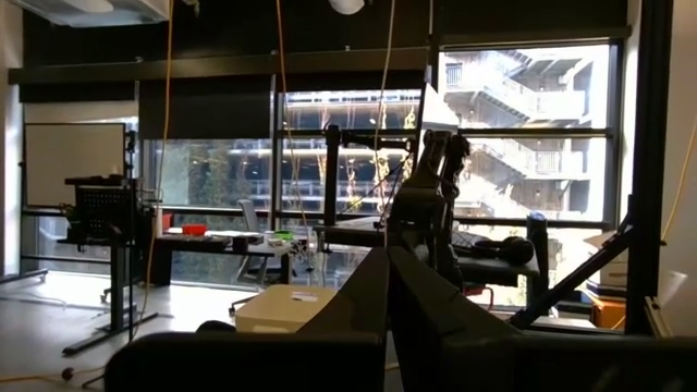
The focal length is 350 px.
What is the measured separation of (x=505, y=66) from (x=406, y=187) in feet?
10.119

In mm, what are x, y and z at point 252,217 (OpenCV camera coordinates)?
(-837, 148, 2964)

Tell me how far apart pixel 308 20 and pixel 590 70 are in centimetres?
253.8

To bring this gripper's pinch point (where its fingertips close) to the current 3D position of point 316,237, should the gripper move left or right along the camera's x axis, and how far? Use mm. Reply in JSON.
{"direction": "left", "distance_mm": 153}

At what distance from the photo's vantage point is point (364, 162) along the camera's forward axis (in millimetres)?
3032

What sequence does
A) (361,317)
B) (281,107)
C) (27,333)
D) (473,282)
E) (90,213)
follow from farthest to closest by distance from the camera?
(281,107), (27,333), (90,213), (473,282), (361,317)

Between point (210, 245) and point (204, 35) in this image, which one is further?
point (204, 35)

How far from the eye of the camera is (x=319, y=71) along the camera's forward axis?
3260 millimetres

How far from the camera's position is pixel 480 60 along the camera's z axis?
315.0 centimetres

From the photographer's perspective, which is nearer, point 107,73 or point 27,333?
point 27,333

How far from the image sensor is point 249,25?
3356mm

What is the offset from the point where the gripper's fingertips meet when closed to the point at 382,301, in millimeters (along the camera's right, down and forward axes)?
(-4, 1, -40)

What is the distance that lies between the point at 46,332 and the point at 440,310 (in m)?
3.389

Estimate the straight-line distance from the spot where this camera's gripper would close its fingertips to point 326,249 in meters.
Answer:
1.317

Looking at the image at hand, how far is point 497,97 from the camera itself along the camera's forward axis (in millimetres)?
3147

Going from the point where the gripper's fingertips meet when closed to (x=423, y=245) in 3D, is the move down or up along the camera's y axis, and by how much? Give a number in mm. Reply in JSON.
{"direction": "down", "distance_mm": 46}

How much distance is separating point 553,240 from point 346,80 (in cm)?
235.8

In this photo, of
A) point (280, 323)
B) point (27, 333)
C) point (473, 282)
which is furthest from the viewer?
point (27, 333)

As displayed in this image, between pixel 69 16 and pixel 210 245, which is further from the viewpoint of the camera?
pixel 69 16

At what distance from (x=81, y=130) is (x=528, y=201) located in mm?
4191

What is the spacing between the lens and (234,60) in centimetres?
338.9

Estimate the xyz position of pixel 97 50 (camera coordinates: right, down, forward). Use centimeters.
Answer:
(-262.9, -154.0, 360.3)

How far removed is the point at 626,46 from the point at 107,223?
13.433ft

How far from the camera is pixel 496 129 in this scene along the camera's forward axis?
3.149 meters

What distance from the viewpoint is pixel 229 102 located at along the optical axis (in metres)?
3.450

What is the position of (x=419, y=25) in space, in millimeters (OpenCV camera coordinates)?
(610, -1560, 3143)

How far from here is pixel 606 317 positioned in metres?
2.613
